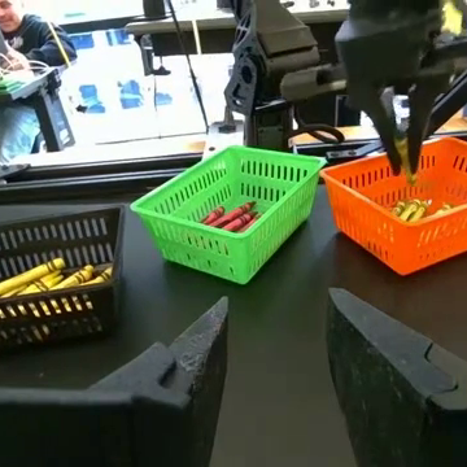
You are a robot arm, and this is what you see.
**Question:** Is the green bin located at (269, 177) too big across to fit between gripper fingers set to 0.086 m?
A. Yes
B. No
**Answer:** A

**Question:** Would a person carrying the green bin located at (269, 177) over to the crayon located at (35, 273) have to move it toward the right or the left side of the photo?
A. left
B. right
**Answer:** A

**Question:** What vertical direction in the picture is the crayon from the green bin located at (269, 177), up or down?
A. down
B. up
**Answer:** A

